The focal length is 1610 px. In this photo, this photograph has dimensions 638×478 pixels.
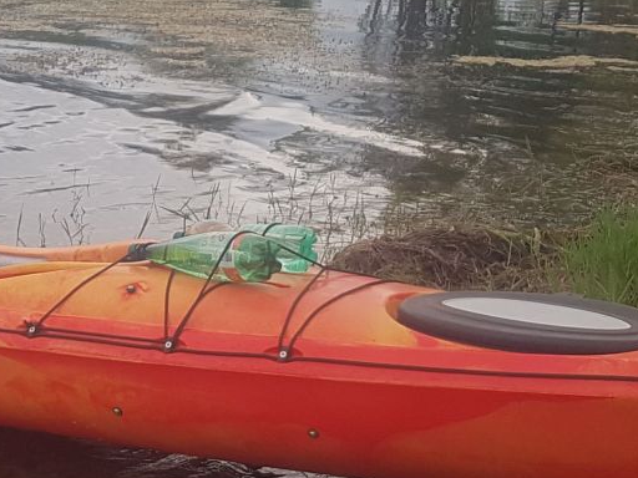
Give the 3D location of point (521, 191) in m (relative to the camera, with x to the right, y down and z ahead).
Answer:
(0.83, -0.20, 6.82)

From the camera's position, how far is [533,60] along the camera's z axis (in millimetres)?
11705

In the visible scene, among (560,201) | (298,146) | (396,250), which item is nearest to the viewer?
(396,250)

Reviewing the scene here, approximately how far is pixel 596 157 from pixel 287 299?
4205 mm

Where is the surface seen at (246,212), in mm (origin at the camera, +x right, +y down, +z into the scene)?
(-295, -107, 6477)

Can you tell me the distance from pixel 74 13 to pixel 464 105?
5.82 meters

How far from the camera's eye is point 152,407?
136 inches

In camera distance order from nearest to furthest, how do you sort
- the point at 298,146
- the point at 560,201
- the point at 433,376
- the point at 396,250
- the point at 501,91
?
the point at 433,376 → the point at 396,250 → the point at 560,201 → the point at 298,146 → the point at 501,91

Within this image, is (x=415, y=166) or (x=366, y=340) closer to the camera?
(x=366, y=340)

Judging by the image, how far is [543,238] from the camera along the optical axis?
550cm

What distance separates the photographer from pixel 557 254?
5.20 m

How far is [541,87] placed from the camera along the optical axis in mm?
10180

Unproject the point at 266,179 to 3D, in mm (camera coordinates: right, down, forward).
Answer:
(-238, -263, 7186)

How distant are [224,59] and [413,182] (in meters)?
4.51

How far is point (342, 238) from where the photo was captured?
595 cm

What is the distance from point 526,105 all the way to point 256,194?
3003mm

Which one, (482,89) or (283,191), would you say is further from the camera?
(482,89)

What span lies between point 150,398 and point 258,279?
0.37 metres

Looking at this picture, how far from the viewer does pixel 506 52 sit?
12257 millimetres

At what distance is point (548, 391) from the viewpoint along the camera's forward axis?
121 inches

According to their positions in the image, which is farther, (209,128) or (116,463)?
(209,128)

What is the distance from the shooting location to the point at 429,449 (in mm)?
3251

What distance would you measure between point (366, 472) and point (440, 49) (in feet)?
30.7
